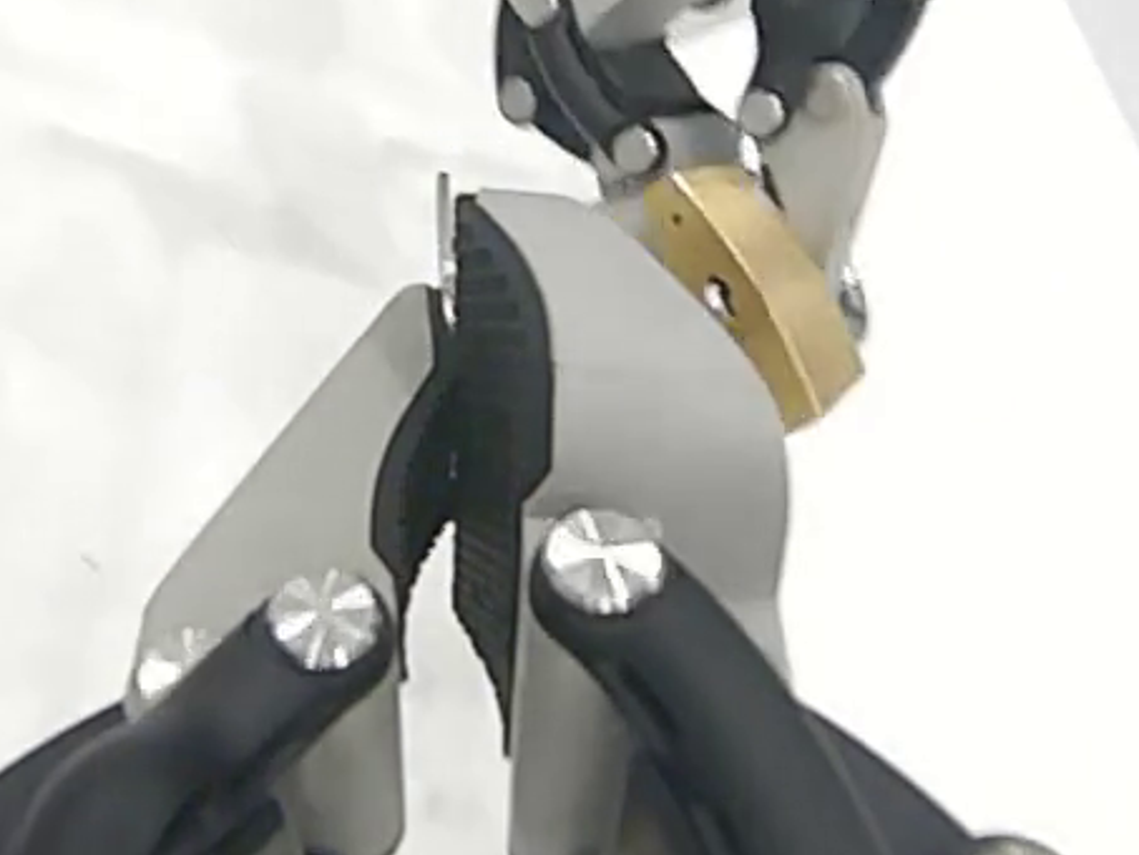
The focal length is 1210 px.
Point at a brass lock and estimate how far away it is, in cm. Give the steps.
Position in the image: (758, 300)
Opposite edges: (667, 171), (844, 393)
Apparent size = sqrt((844 - 667)**2 + (393 - 171)**2) = 284 px
True size ~ 4.8 cm
Depth = focal length * true size / apparent size = 1210 * 4.8 / 284 = 20.5 cm
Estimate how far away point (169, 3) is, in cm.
42.9
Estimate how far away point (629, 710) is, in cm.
7.9
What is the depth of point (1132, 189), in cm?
52.6
